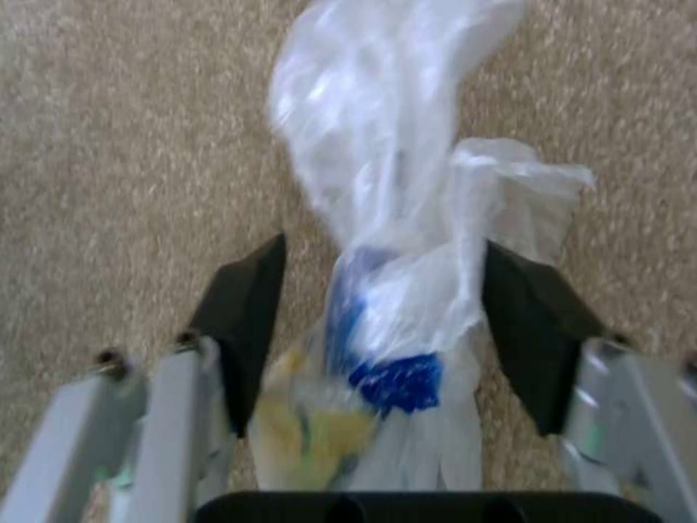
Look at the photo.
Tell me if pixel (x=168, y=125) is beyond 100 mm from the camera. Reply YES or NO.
YES.

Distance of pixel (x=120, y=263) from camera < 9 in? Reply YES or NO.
YES.

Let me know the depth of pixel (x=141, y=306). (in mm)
152 mm from the camera.

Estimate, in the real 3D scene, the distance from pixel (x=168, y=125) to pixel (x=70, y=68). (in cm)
Somewhere around 6.5 cm.

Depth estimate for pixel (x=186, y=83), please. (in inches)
It's roughly 6.5 in from the lens.

